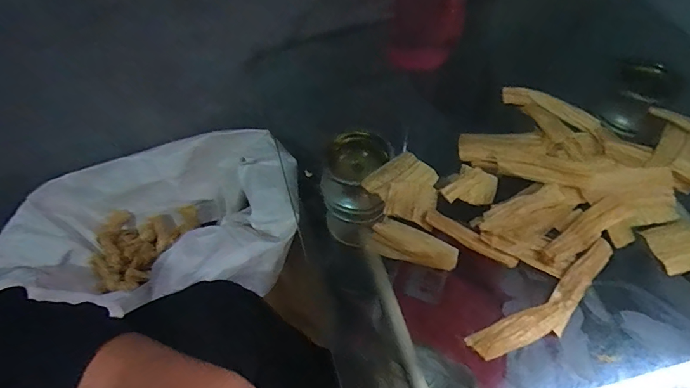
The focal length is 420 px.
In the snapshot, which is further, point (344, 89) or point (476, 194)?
point (344, 89)

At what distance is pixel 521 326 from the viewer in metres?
0.312

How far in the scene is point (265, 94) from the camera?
23.19 inches

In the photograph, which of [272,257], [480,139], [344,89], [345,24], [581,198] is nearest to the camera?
[581,198]

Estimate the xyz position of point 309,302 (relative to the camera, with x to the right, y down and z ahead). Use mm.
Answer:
(-49, 152, 595)

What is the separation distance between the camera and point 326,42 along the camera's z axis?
565 mm

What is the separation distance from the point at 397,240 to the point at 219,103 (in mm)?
346

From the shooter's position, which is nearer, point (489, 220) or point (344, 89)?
point (489, 220)

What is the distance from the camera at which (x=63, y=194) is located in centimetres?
56.1

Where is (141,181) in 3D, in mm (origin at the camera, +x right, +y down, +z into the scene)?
(-273, -17, 569)

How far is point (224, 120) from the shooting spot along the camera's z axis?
594 mm

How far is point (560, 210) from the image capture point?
364mm

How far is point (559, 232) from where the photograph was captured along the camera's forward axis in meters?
0.359

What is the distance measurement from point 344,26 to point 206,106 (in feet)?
0.694

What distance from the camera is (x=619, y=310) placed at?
32.8 cm

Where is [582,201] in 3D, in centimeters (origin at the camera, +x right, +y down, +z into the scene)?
(20.9, 0.6, 37.3)

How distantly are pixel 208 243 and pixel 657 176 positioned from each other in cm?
43.8

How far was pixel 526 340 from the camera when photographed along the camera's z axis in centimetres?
30.9

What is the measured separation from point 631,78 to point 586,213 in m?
0.224

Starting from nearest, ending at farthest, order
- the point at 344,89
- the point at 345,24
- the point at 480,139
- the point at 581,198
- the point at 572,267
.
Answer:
the point at 572,267 → the point at 581,198 → the point at 480,139 → the point at 345,24 → the point at 344,89

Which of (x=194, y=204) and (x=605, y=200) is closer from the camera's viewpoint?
(x=605, y=200)

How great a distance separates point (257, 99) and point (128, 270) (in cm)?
28.3

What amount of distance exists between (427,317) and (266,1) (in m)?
0.454
